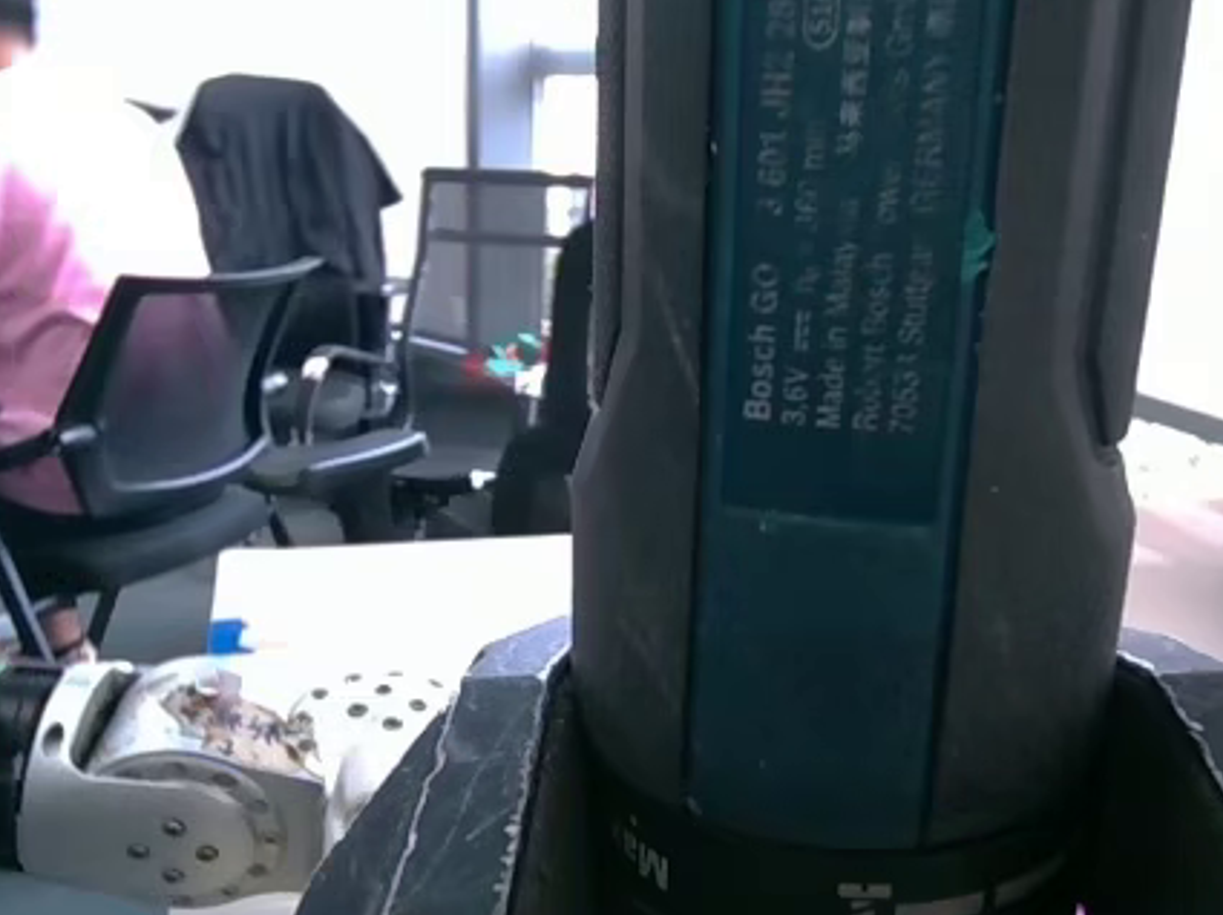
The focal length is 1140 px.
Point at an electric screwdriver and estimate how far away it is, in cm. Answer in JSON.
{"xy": [893, 58], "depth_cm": 5.9}
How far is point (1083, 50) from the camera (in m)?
0.06
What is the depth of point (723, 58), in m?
0.06
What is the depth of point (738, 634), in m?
0.07
